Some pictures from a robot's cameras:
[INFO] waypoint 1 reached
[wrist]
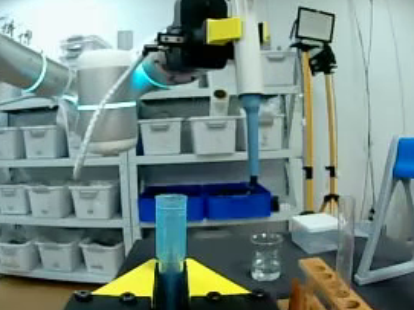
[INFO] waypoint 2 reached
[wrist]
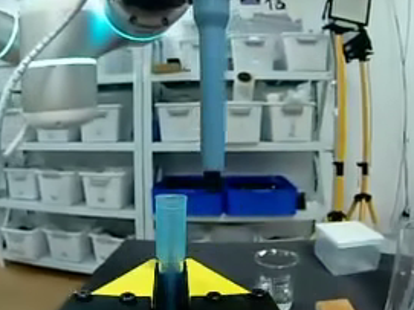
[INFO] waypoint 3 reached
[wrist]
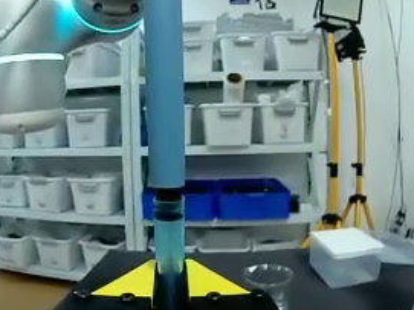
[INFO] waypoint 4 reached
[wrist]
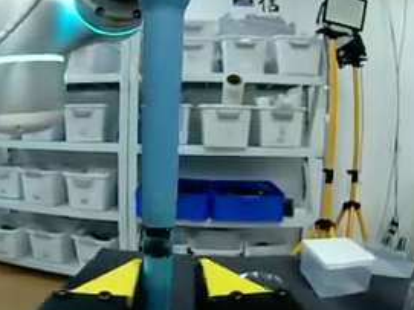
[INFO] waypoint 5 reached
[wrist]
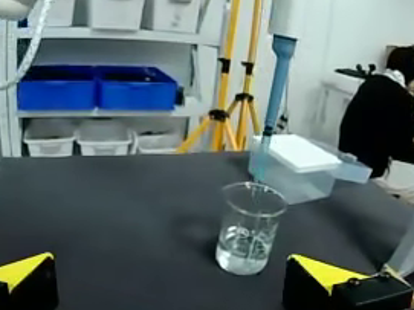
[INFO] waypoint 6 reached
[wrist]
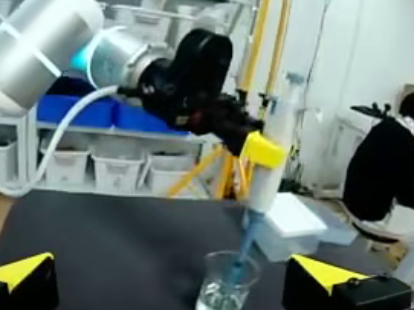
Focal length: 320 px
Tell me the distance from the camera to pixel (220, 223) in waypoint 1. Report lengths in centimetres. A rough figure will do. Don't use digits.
Two hundred three centimetres.
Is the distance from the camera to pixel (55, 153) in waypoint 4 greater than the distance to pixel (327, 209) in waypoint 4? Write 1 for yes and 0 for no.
1
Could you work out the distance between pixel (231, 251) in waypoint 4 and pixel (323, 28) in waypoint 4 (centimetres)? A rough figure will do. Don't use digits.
One hundred thirty-eight centimetres.
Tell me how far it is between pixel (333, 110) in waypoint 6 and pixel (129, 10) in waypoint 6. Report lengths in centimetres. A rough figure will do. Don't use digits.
Two hundred three centimetres.
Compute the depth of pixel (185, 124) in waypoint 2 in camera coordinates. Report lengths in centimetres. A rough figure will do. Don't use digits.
One hundred ninety-one centimetres.
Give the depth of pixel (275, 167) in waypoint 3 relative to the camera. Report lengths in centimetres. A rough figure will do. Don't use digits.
Two hundred thirty-six centimetres.
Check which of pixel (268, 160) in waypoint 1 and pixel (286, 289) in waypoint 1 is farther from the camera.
Pixel (268, 160) in waypoint 1.
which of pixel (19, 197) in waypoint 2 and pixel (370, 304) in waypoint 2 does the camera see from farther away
Pixel (19, 197) in waypoint 2.
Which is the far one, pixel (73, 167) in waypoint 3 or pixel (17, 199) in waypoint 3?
Pixel (73, 167) in waypoint 3.
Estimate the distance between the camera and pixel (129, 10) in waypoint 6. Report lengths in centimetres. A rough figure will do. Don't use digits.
One hundred forty-one centimetres.
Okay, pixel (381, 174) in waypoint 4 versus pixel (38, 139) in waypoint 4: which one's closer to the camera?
Pixel (38, 139) in waypoint 4.
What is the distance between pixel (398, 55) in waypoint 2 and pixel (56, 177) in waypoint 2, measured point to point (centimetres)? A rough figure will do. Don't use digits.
Two hundred seventy-eight centimetres.
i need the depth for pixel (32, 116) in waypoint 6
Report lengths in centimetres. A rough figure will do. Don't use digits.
One hundred fifty-four centimetres.
